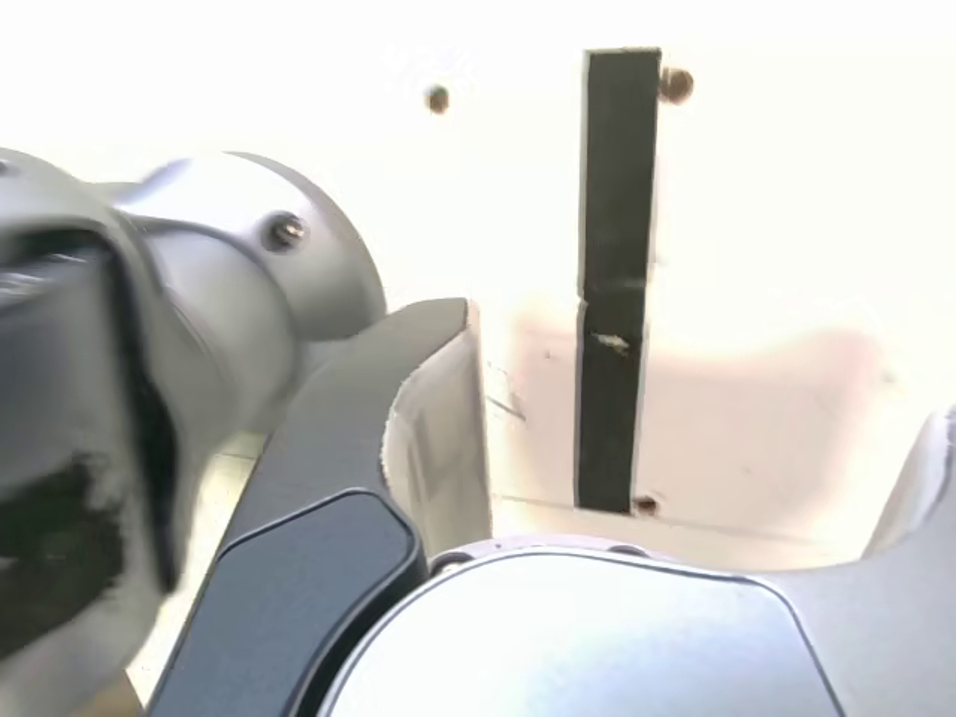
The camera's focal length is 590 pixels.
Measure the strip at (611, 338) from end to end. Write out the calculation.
Real span: about 14.9 cm
Opposite edges: (604, 510), (623, 49)
Apparent span = sqrt((623 - 604)^2 + (510 - 49)^2) = 461 px
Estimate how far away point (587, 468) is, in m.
0.206
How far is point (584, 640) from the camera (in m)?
0.053
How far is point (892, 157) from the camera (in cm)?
14.1
